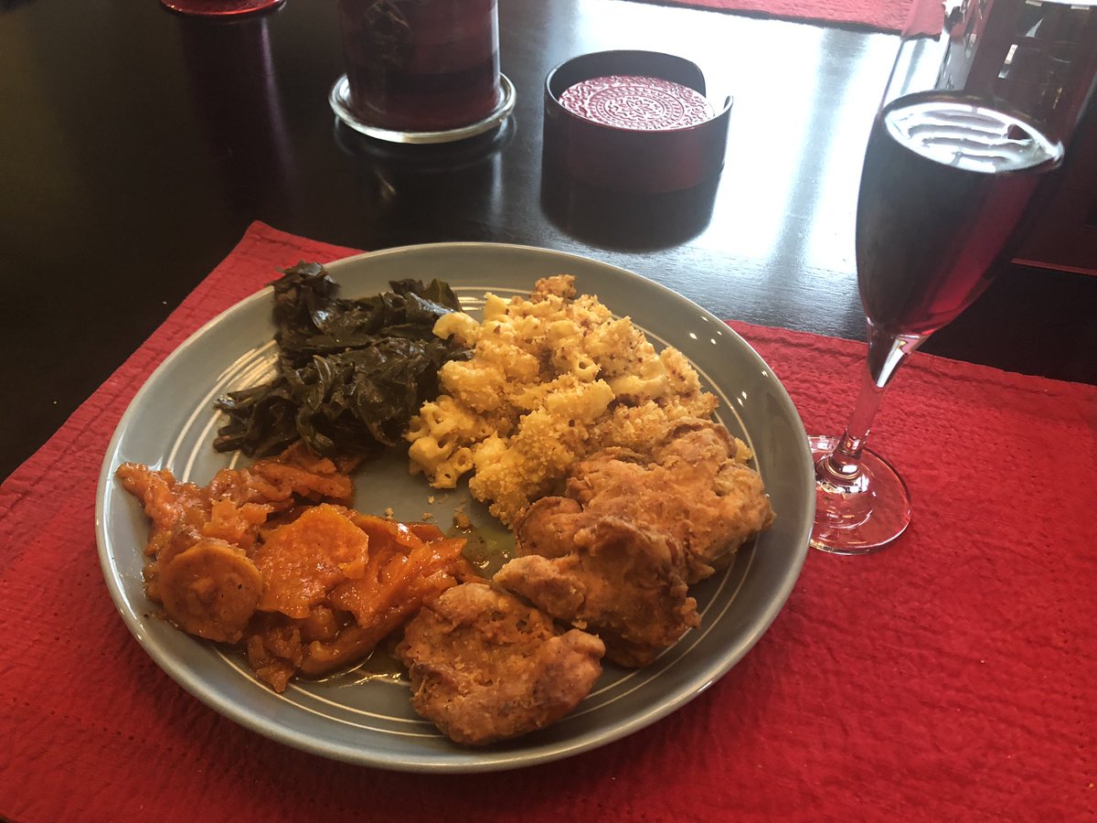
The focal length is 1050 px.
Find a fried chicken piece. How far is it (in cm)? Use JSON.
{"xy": [495, 666], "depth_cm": 34.4}
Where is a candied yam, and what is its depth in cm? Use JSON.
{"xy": [309, 560], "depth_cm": 37.6}
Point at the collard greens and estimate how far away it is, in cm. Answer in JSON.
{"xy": [341, 368], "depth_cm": 45.9}
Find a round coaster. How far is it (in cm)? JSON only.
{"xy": [637, 103], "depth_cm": 61.0}
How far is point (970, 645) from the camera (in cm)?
38.2
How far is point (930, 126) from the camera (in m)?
0.343
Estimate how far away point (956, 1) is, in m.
0.339
